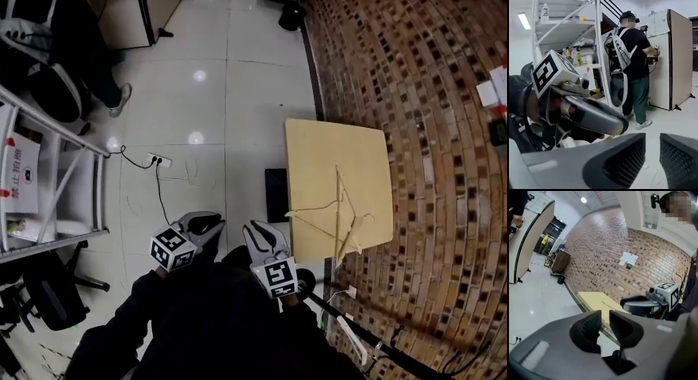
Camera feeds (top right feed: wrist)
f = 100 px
From the lens, the person located at column 632, row 66 is about 1.14m away.
The distance between the lens and the cabinet located at column 672, row 56 is 1.21m.
The spot at column 652, row 65 has a depth from the camera of 1.46m.
The estimated depth of the spot at column 651, row 131 from the camera is 1.29m.
In camera coordinates, the spot at column 661, row 0 has a depth of 3.60m.
The 3D distance between the person located at column 632, row 66 and the cabinet located at column 672, row 56 comes to 0.73m.
In camera coordinates, the spot at column 670, row 77 has a depth of 1.34m.
Along the camera's viewing axis, the spot at column 675, row 27 is 1.09m out.
